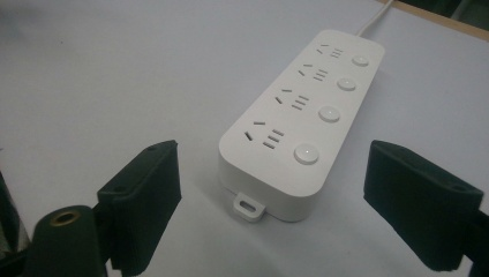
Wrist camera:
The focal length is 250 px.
What's the camera depth reading for the round button at <306, 154>?
Answer: 15.0 cm
I'm curious how wide the round button at <306, 154> is.
Answer: 1.5 cm
